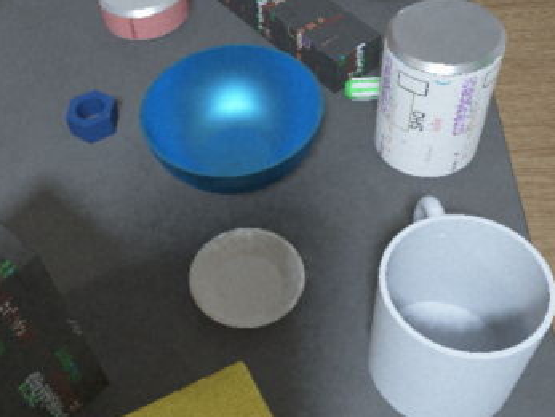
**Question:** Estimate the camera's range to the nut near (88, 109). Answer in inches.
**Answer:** 23.1 inches

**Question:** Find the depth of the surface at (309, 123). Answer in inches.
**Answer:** 21.1 inches

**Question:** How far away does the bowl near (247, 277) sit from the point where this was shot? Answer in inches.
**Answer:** 19.2 inches

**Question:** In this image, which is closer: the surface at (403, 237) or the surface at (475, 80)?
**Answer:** the surface at (403, 237)

